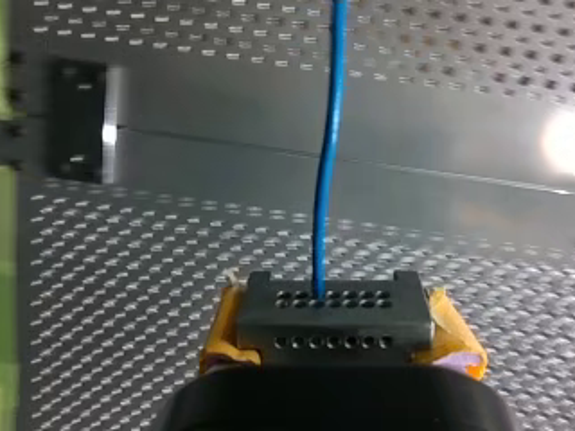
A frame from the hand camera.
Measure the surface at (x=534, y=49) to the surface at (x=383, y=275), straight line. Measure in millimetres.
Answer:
218 mm.
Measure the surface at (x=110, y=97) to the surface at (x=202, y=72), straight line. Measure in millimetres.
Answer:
79 mm.
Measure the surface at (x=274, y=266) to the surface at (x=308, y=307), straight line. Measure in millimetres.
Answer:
366 mm.
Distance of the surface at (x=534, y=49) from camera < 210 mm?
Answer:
No.
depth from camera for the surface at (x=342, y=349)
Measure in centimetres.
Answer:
11.2 cm.
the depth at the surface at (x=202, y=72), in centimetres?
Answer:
45.0 cm.
